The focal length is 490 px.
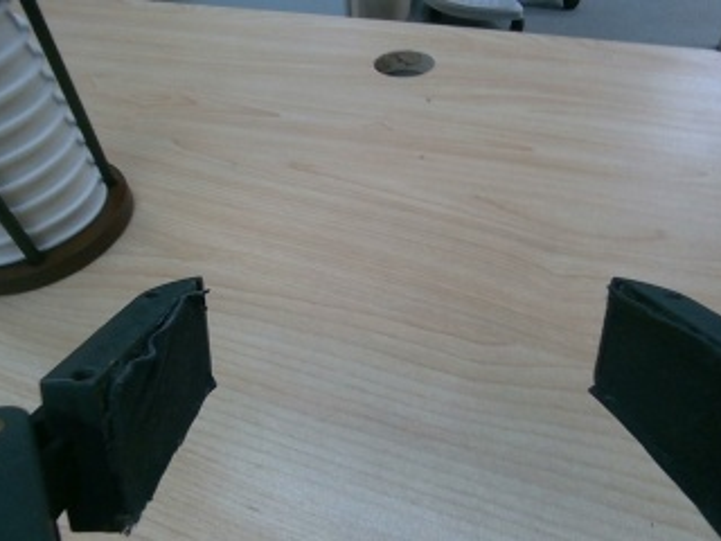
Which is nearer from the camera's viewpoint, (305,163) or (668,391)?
(668,391)

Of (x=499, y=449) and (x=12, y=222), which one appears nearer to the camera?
(x=499, y=449)

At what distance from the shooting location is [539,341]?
0.686 ft

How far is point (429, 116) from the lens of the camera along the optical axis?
1.113ft

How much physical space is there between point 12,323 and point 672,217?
335 millimetres

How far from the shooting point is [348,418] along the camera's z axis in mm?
189

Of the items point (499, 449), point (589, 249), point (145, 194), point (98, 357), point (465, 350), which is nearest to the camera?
point (98, 357)

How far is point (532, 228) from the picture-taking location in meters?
0.257

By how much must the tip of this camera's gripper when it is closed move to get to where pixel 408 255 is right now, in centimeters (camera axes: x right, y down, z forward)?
(1.6, -1.4, 13.6)

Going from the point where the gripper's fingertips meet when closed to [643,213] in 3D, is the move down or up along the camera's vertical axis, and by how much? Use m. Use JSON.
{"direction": "up", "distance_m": 0.037}

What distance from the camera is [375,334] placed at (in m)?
0.216

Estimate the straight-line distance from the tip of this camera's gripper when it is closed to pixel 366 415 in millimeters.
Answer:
92

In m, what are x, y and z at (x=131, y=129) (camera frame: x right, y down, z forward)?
(-0.164, -0.101, 0.350)

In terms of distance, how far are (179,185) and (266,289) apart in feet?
0.361

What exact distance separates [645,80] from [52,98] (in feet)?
1.249

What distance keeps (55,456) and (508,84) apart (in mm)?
374

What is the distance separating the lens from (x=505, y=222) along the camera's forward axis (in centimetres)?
26.2

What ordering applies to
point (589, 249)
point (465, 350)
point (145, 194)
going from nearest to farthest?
point (465, 350) < point (589, 249) < point (145, 194)

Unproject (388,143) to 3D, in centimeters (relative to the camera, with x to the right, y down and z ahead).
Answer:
(1.8, -8.3, 31.9)

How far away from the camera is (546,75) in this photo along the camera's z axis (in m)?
0.370

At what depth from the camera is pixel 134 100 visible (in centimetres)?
38.1

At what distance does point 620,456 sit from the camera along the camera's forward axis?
173 millimetres

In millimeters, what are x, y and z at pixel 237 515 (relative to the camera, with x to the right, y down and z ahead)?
(-42, 84, 167)

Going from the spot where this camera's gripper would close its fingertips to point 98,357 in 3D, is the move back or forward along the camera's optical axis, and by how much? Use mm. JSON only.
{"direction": "back", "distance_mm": 46}

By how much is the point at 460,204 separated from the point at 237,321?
13.7cm

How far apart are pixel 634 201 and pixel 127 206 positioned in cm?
28.2

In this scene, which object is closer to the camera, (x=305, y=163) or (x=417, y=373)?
(x=417, y=373)
